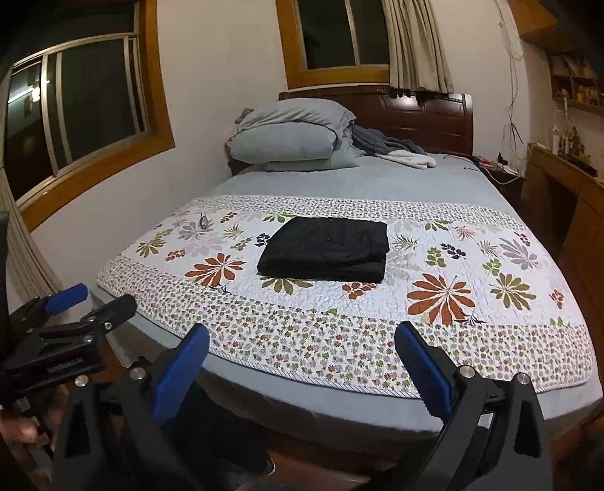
- depth reading for the whole quilt at (434, 264): 554 mm.
- depth margin the point at (419, 84) over the point at (361, 437): 982 mm.
- real distance the point at (320, 297) to the whole quilt at (434, 264): 324 mm.
- nearest pick (the point at (181, 159), the point at (428, 295)): The point at (428, 295).
